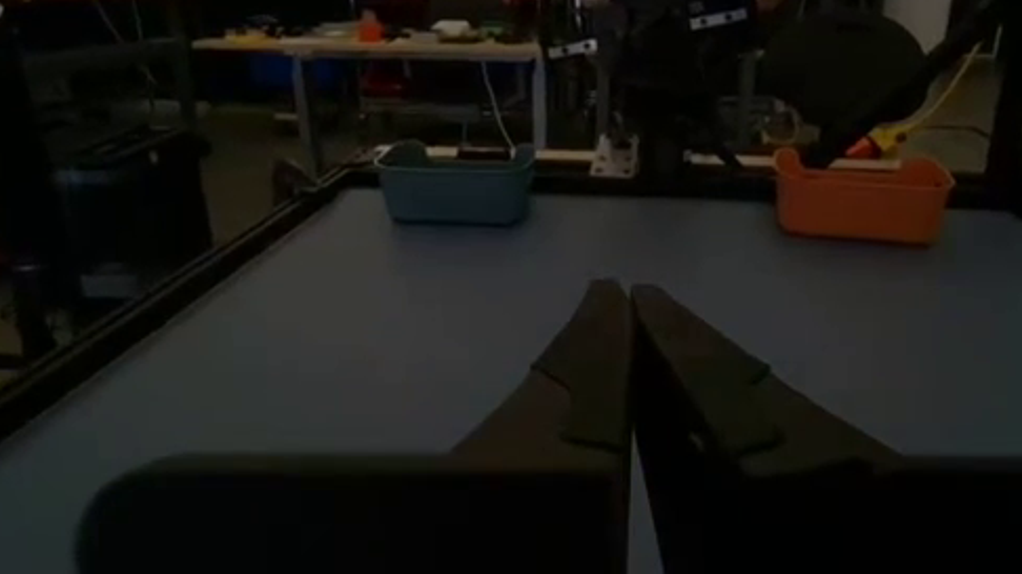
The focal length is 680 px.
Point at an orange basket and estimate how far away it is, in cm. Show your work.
Pixel: (867, 205)
Endpoints: (778, 190), (946, 204)
Size in pixels = sqrt((946 - 778)^2 + (204 - 190)^2) = 169 px
Real size: about 14.3 cm
Distance = focal length * real size / size in pixels = 680 * 14.3 / 169 = 57.5 cm
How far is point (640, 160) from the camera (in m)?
0.768
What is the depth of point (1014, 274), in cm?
56.5
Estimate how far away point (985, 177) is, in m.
0.728
